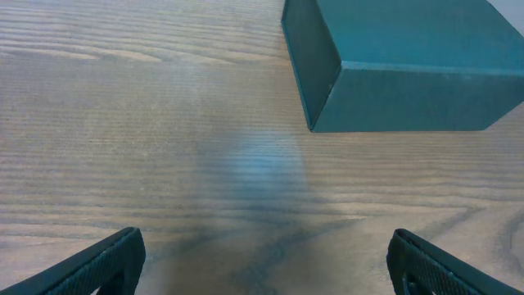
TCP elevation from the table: 10.0cm.
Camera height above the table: 19.8cm.
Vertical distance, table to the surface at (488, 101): 4.8cm.
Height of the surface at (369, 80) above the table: 6.8cm.
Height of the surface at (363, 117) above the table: 2.4cm.
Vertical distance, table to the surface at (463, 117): 2.4cm.
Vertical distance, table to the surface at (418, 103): 4.4cm.
